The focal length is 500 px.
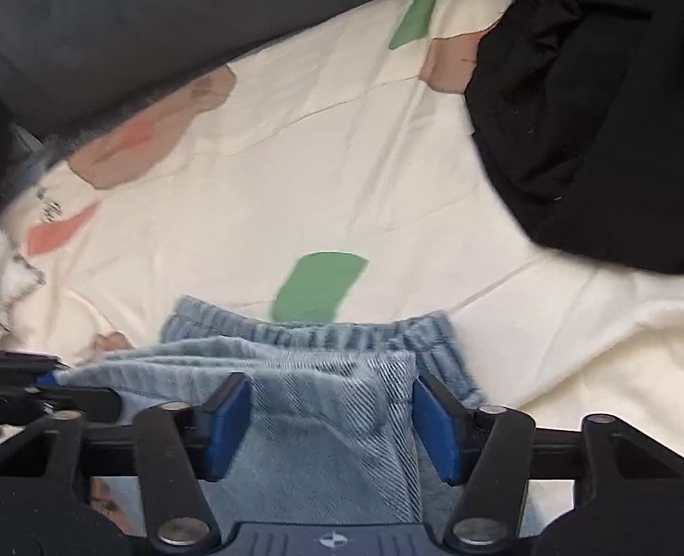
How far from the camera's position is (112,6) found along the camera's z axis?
13.53 inches

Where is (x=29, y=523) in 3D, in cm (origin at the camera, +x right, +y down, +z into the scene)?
(-3.8, 3.1, 4.8)

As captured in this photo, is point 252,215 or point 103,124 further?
point 103,124

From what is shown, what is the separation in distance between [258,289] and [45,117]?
36.0 cm

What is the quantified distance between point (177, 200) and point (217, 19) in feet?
0.50

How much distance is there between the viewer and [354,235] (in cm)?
27.6

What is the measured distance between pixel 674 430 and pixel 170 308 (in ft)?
1.00

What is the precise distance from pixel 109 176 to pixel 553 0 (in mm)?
389

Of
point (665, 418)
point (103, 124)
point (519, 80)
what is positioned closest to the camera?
point (665, 418)

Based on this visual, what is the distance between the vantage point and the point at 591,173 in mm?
200

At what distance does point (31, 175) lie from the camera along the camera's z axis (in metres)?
0.47

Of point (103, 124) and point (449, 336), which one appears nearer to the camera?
point (449, 336)

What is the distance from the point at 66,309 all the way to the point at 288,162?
236mm

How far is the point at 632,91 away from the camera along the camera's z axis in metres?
0.18

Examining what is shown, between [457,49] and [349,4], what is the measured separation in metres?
0.11

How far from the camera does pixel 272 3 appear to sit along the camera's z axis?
0.35m

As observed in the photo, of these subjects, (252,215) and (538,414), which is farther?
(252,215)

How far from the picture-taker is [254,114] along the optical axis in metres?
0.36

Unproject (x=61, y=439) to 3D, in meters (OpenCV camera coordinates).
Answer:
(-0.048, 0.028, 0.073)

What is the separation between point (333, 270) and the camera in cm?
27.3

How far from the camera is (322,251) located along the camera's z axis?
282 millimetres

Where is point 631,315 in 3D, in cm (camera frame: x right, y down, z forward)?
(12.7, 1.7, 19.4)

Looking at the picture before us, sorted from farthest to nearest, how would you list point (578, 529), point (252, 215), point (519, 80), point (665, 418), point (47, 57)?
point (47, 57) → point (252, 215) → point (519, 80) → point (665, 418) → point (578, 529)
